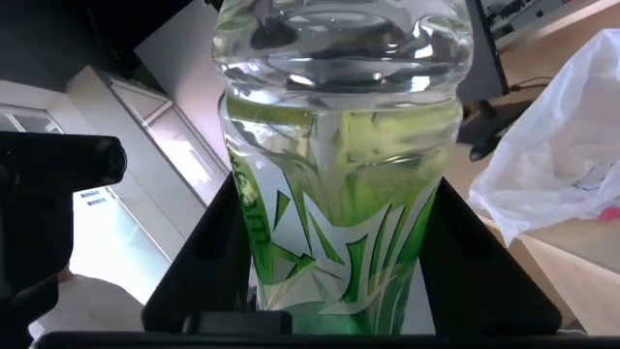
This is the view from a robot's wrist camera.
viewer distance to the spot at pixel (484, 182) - 51 centimetres
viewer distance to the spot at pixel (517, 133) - 51 centimetres
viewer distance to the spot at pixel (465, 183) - 74 centimetres
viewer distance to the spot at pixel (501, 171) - 51 centimetres
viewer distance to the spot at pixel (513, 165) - 51 centimetres
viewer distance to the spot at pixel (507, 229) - 42 centimetres
